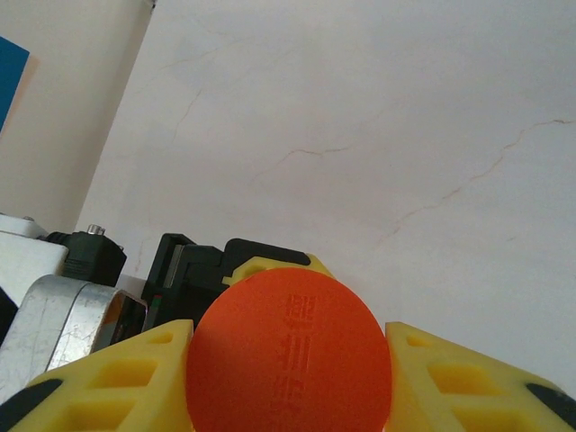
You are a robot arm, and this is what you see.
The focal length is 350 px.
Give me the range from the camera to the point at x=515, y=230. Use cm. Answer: Its depth is about 29.4 cm.
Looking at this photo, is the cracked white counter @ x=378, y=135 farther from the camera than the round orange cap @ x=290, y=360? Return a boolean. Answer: true
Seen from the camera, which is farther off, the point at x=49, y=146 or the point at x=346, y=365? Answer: The point at x=49, y=146 is further away.
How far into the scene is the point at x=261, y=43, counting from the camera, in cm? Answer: The camera is 49.3 cm from the point at x=261, y=43.
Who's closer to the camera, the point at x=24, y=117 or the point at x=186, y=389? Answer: The point at x=186, y=389, I think.
